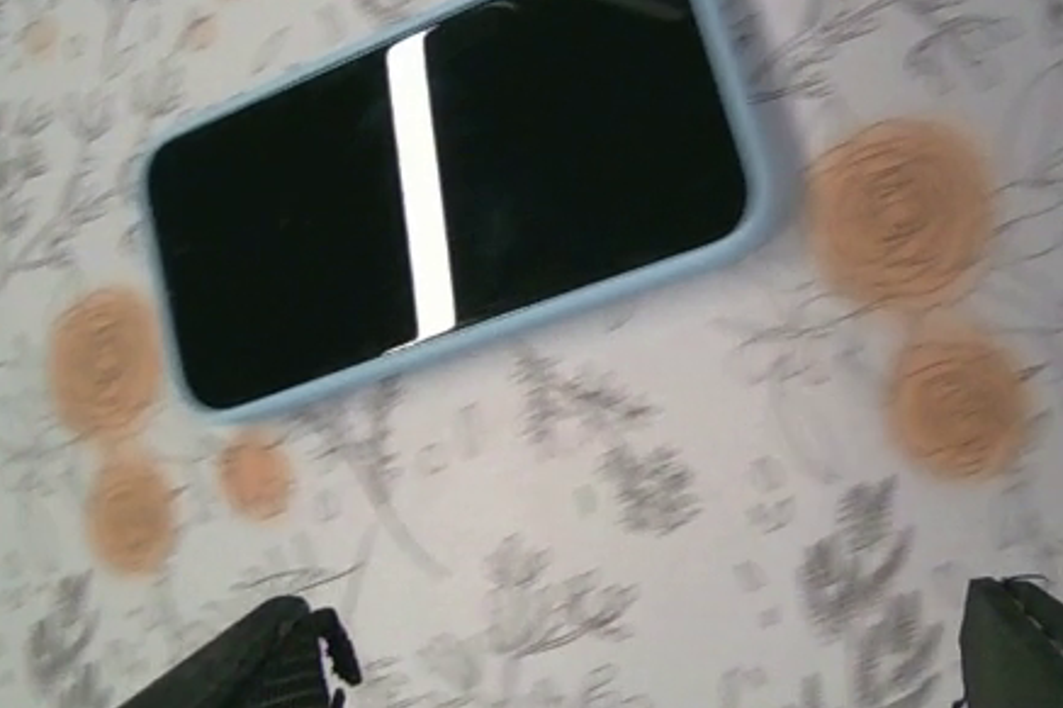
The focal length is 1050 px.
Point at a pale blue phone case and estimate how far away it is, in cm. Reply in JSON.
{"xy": [762, 186], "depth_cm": 21.1}
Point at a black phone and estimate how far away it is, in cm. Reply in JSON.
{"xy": [497, 171], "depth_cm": 23.0}
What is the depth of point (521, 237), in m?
0.227
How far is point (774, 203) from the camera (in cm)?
22.1
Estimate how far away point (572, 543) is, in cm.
22.8
